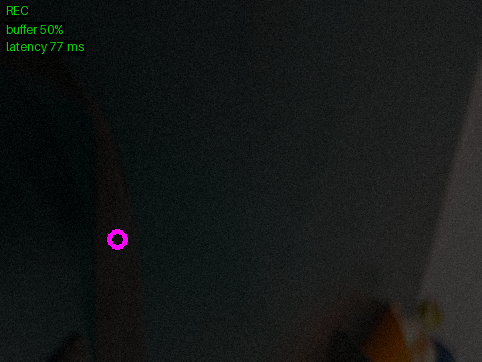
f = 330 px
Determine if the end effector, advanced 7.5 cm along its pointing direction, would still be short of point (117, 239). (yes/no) no
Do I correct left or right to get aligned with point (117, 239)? left
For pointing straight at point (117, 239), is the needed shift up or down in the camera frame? up
